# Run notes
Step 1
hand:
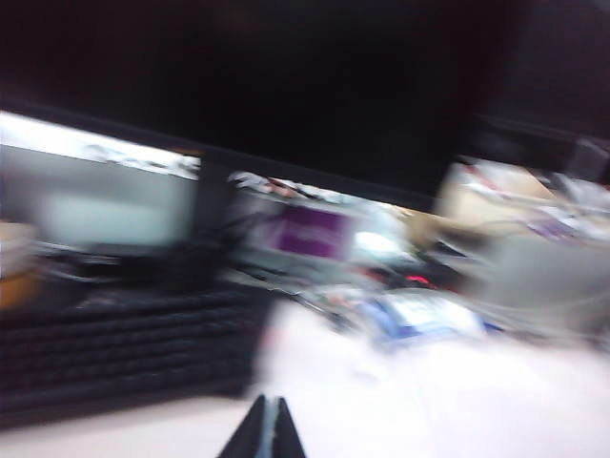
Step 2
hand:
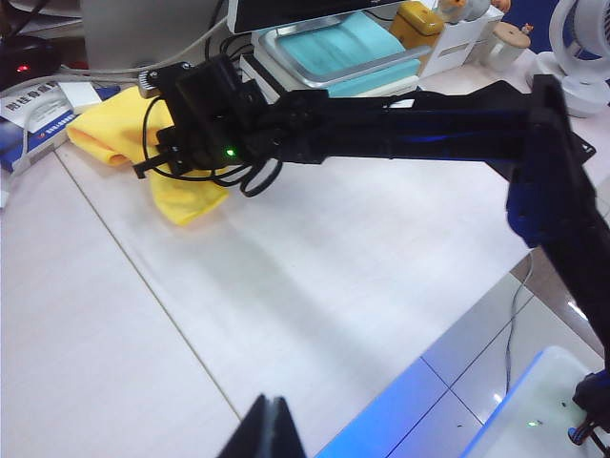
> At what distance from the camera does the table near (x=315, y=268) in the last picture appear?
roughly 574 mm
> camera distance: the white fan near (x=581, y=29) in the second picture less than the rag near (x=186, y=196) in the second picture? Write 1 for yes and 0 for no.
0
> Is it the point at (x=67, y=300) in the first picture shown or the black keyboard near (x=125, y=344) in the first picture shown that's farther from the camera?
the point at (x=67, y=300) in the first picture shown
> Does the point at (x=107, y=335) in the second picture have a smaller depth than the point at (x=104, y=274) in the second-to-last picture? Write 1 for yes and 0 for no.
1
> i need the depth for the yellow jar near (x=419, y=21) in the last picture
roughly 819 mm
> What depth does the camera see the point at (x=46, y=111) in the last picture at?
roughly 584 mm
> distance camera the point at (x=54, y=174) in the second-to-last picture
roughly 607 mm
